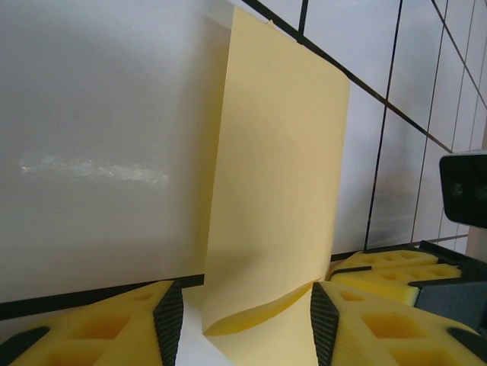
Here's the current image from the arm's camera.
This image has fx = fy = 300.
Lateral shift needed to align the end effector with the yellow paper at (286, 97), in millimeters? Leave out the unit. Count right as positive.
+15
Tell me whether the yellow paper at (286, 97) is above or below the gripper axis in the wrist view, and how far. [millimeters] Leave out the unit. Use signs: + is up.
+51
Along the direction of approach, how far does the yellow paper at (286, 97) lie ahead of the tips, in millimeters? Leave out the unit.
50
